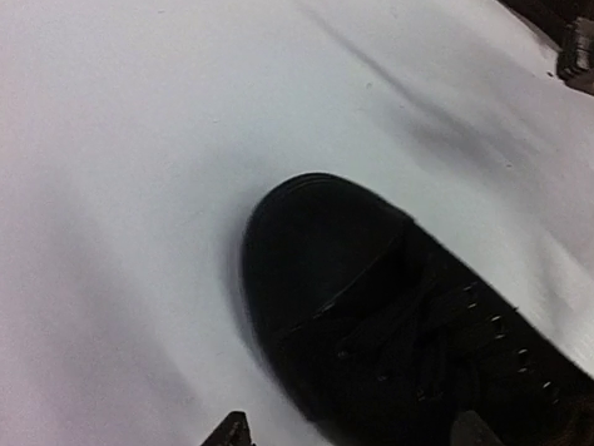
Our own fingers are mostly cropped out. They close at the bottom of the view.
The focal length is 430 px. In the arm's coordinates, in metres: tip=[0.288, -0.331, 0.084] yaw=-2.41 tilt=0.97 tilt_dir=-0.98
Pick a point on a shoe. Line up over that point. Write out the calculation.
Shoe: pixel (386, 340)
Where the gripper would land: (327, 429)
Error right in the image ≈ 0.017 m
Error up in the image ≈ 0.031 m
Image right, in the arm's axes = (cos(yaw), sin(yaw)) = (cos(-2.41), sin(-2.41)) = (-0.744, -0.668)
Image up, in the arm's axes = (-sin(yaw), cos(yaw)) = (0.668, -0.744)
Move = error right × image right + error up × image up = 0.017 × (-0.744, -0.668) + 0.031 × (0.668, -0.744) = (0.008, -0.034) m
Goal = tip + move = (0.288, -0.331) + (0.008, -0.034) = (0.296, -0.365) m
Distance to move = √(0.008² + (-0.034)²) = 0.035 m
Already lined up (within 0.02 m)? 0.035 ≥ 0.02, so no
